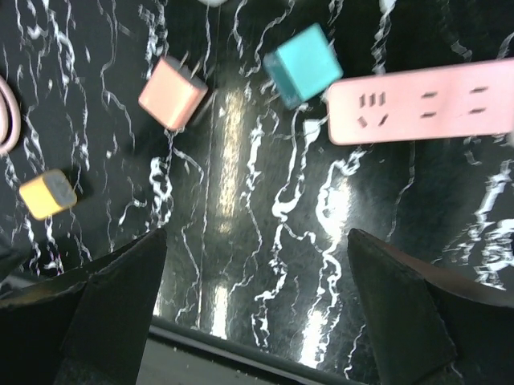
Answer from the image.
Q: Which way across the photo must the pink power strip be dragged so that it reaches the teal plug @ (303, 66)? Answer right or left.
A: Left.
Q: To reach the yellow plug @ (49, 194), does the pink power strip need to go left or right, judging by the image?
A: Left.
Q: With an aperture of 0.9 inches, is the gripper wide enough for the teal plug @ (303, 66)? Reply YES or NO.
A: NO.
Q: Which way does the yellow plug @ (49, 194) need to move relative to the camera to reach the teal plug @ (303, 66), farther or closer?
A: Closer.
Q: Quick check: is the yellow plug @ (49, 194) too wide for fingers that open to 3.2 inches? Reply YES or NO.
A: NO.
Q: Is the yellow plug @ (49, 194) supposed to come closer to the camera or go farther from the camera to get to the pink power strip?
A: Closer.
